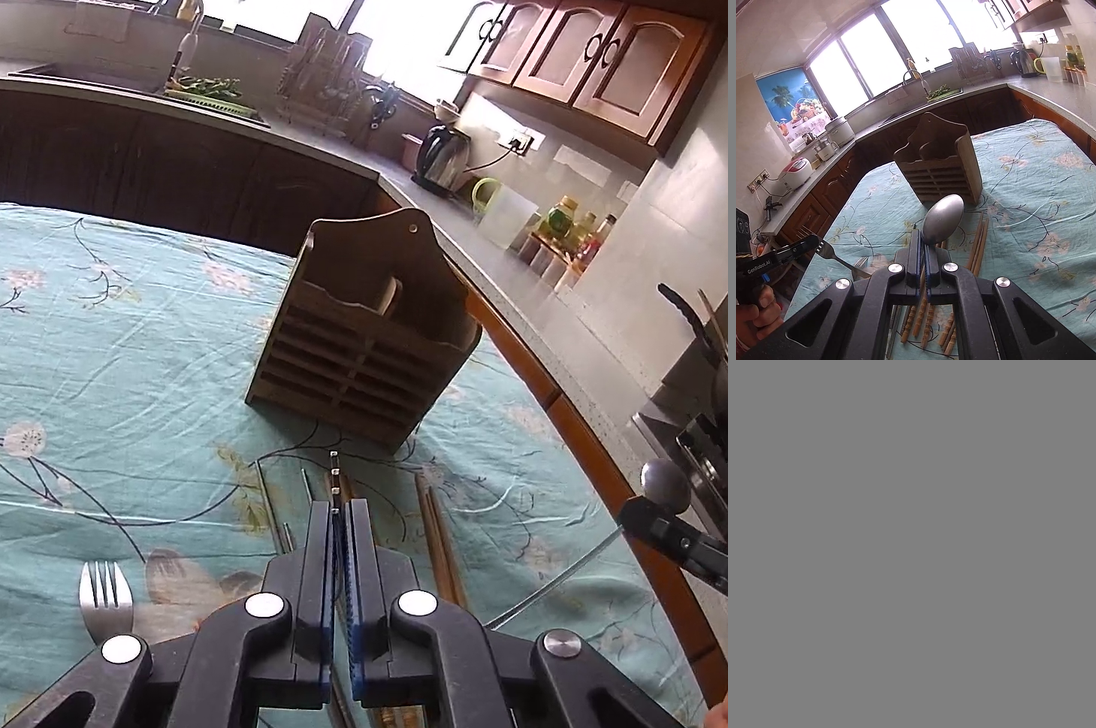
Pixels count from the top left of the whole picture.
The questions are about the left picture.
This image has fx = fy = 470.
In this image, the depth of the teal floral tablecloth @ <17, 363> is roughly 31 cm.
The brown wooden utensil holder @ <365, 340> measures 16 cm across.
From the lens, the stove @ <718, 475> is about 64 cm away.
